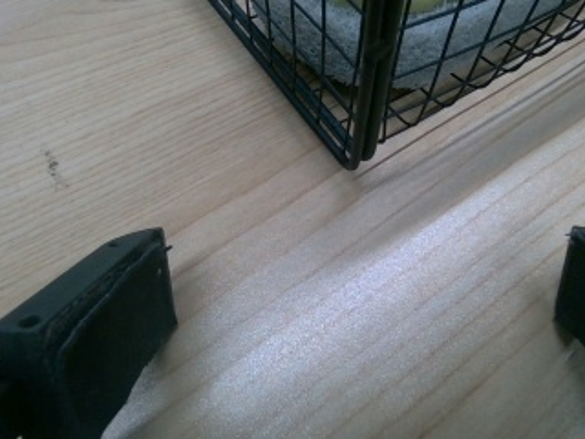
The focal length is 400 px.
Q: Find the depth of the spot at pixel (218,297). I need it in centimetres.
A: 10.0 cm
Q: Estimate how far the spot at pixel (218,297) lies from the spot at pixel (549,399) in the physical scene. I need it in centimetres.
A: 8.0 cm
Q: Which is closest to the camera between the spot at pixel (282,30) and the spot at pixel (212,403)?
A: the spot at pixel (212,403)
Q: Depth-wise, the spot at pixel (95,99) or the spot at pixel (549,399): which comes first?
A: the spot at pixel (549,399)
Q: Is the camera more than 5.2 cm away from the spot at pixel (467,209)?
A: yes
